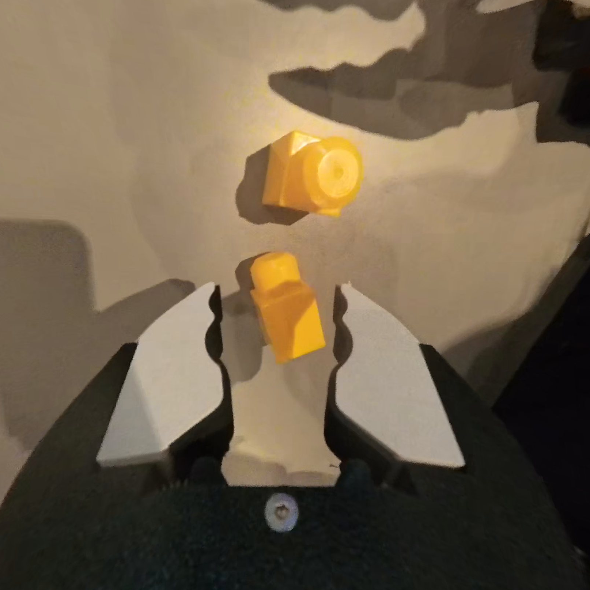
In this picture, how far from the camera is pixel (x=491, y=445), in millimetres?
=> 66 millimetres
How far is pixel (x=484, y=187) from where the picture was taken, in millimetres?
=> 214 millimetres
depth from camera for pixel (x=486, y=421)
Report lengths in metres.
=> 0.071 metres
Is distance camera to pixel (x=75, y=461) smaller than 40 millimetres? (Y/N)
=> N
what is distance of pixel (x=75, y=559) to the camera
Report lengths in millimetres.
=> 40 millimetres
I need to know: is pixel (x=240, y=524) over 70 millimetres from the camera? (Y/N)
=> N
